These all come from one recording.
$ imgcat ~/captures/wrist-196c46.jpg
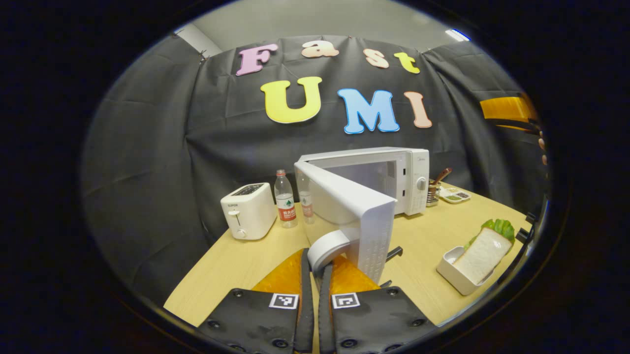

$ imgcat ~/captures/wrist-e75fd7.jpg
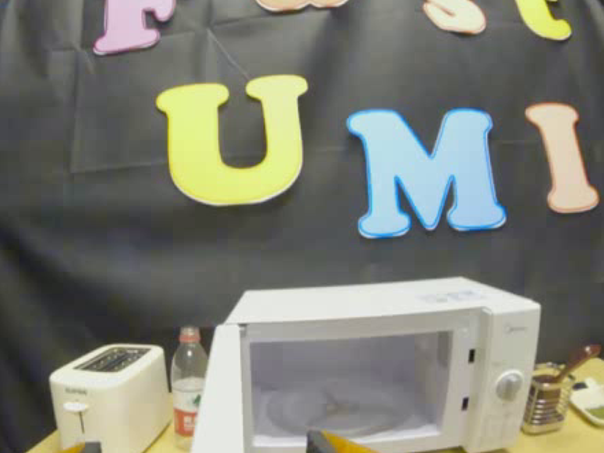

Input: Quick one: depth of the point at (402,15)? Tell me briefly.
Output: 103.0 cm from the camera.
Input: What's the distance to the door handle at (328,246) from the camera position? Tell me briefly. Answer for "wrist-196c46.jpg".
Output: 11.4 cm.
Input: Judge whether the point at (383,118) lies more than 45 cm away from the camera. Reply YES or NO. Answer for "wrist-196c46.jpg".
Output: YES.
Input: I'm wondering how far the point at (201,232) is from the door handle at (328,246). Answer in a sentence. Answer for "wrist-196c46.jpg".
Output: It's about 91.7 cm.
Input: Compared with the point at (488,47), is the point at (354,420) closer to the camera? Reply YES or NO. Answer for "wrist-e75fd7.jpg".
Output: YES.
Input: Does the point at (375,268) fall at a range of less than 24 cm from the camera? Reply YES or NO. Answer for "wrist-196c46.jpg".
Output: YES.
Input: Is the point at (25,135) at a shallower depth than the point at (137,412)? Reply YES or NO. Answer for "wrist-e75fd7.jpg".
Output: NO.
